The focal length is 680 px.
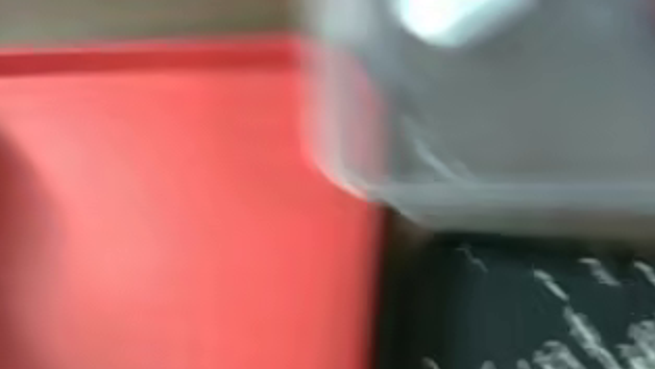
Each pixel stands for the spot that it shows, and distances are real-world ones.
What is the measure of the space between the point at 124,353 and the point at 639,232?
253 millimetres

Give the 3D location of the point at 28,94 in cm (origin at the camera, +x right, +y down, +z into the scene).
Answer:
(-17.8, -5.4, 38.5)

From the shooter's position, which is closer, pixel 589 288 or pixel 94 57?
pixel 589 288

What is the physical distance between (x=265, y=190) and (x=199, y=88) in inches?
2.66

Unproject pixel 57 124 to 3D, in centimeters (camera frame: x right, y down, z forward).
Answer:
(-15.7, -3.6, 37.8)

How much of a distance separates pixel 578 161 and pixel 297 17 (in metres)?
0.152

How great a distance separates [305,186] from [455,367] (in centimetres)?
11.1

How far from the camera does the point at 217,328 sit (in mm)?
342

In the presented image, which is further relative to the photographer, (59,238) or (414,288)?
(59,238)

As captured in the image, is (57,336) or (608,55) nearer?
(608,55)

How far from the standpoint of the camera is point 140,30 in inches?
14.80

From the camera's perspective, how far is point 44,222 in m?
0.373

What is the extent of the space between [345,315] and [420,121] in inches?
3.88

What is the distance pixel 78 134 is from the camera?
1.228 feet

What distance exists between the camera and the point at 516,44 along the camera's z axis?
0.326 metres

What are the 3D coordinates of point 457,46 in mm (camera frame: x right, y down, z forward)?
(59, -64, 332)

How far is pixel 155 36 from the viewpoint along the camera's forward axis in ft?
1.224

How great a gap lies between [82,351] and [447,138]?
224 mm

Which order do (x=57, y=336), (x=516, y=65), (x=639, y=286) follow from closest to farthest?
(x=639, y=286), (x=516, y=65), (x=57, y=336)

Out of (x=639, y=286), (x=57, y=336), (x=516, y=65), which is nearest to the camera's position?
(x=639, y=286)

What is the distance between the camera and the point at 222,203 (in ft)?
1.146

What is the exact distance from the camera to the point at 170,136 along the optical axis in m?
0.360

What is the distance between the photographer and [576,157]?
0.314 meters
